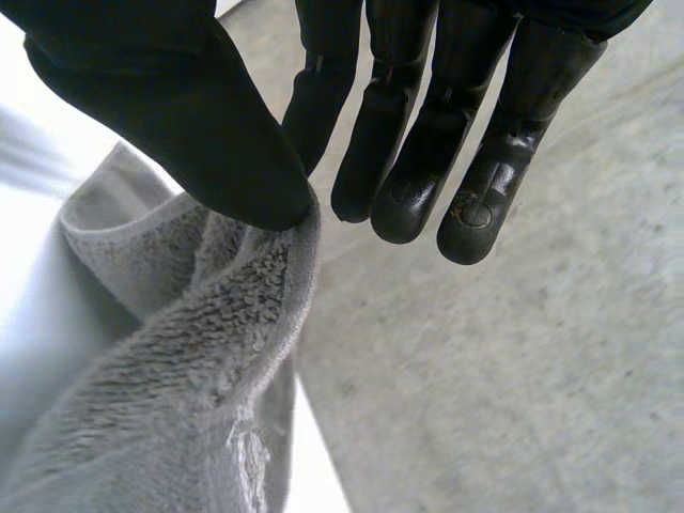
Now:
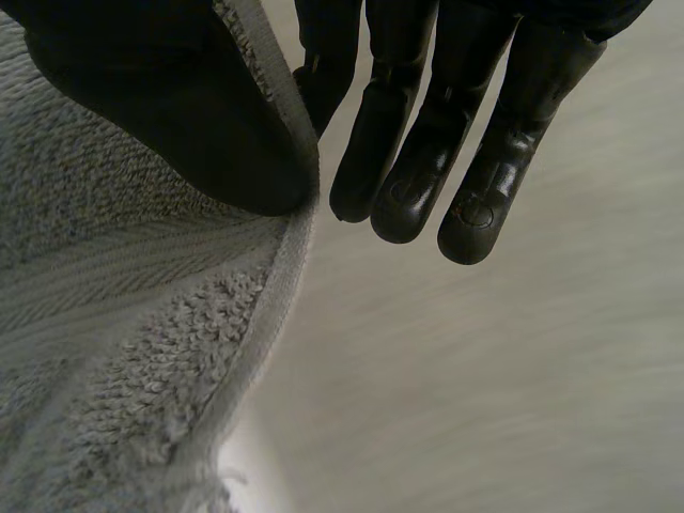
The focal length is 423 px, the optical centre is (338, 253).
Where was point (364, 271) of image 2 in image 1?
[454, 377]
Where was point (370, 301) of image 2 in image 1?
[461, 406]
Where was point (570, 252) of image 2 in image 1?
[657, 358]
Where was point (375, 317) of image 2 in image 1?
[467, 422]
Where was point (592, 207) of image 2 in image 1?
[673, 315]
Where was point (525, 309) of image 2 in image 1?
[618, 415]
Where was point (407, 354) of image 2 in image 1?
[502, 459]
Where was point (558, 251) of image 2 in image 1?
[644, 357]
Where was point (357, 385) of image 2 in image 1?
[454, 490]
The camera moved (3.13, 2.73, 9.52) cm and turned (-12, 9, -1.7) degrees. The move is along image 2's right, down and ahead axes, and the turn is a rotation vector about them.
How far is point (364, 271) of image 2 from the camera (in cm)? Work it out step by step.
In image 1: (454, 377)
Lens distortion: small
Corrected for the turn = (454, 377) rotated by (12, -9, 1.7) degrees = (380, 285)
Disparity in x = 380 − 364 = 16 px
Pixels from centre = 380 − 338 = 42 px
Depth = (focal length × move right − pixels from centre × move ahead) / disparity = (423 × 3.13 − 42 × 9.52) / 16 = (1323.99 − 399.84) / 16 = 924.15 / 16 = 57.8 cm
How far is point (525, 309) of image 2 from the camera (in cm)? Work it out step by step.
In image 1: (618, 415)
Lens distortion: small
Corrected for the turn = (618, 415) rotated by (12, -9, 1.7) degrees = (516, 317)
Disparity in x = 516 − 525 = -9 px, too small to triangulate
Depth ≈ 53.9 cm
